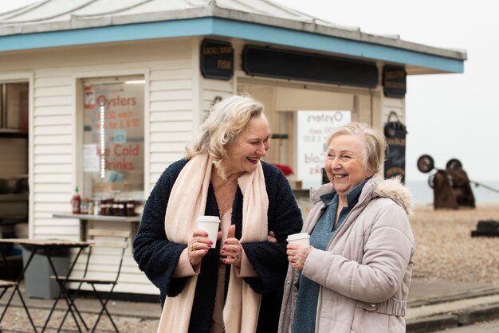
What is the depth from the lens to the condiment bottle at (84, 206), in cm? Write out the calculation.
Edge pixels: (85, 197), (84, 214)
Actual size parallel to the image plane ≈ 18.9 cm
Size in the image = √((85 - 84)² + (214 - 197)²) = 17 px
Focal length ≈ 950 px
Depth = focal length × actual size / size in the image = 950 × 18.9 / 17 = 1056.2 cm
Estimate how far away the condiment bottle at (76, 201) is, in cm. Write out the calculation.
Edge pixels: (76, 186), (76, 214)
Actual size parallel to the image plane ≈ 31.5 cm
Size in the image = 214 - 186 = 28 px
Depth = focal length × actual size / size in the image = 950 × 31.5 / 28 = 1068.8 cm
